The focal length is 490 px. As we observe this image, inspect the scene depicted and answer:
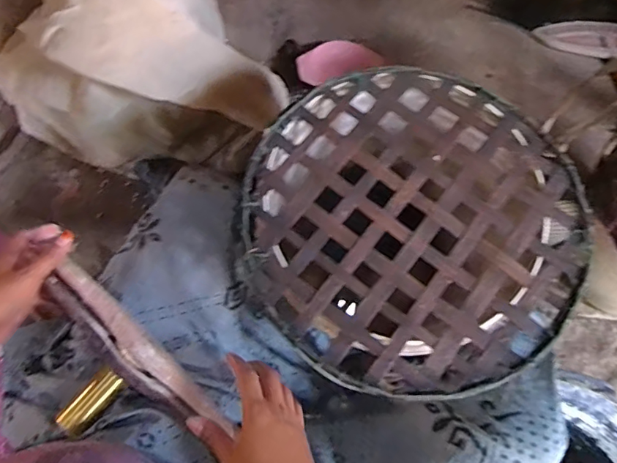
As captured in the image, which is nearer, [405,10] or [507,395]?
[507,395]

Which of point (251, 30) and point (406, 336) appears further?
point (251, 30)

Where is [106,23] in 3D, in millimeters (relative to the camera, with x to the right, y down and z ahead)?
(-233, -240, 556)

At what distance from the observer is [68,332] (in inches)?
23.68

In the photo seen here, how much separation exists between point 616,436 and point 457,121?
520 mm

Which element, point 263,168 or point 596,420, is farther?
point 596,420

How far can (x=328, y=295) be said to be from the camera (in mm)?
485

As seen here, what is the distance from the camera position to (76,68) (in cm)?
57.1

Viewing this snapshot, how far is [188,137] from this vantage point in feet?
2.600

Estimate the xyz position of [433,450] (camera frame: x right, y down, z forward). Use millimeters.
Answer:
(127, 223, 508)

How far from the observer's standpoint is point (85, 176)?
2.916 feet

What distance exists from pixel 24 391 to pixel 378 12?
3.125 feet

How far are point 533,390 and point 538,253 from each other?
0.144 m

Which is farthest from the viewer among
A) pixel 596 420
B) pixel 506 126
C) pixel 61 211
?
pixel 61 211

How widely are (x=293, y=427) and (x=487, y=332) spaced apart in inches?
8.22

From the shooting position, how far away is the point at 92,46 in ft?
1.844

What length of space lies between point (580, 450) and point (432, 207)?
21.06 inches

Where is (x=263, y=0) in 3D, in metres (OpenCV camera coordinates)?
(-0.095, -0.488, 1.035)

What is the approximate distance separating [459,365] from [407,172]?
202 mm

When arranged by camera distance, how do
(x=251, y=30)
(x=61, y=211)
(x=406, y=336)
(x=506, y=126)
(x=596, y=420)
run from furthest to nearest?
(x=251, y=30) → (x=61, y=211) → (x=596, y=420) → (x=506, y=126) → (x=406, y=336)

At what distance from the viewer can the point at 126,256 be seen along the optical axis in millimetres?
616

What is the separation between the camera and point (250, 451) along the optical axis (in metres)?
0.424

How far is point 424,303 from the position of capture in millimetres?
492
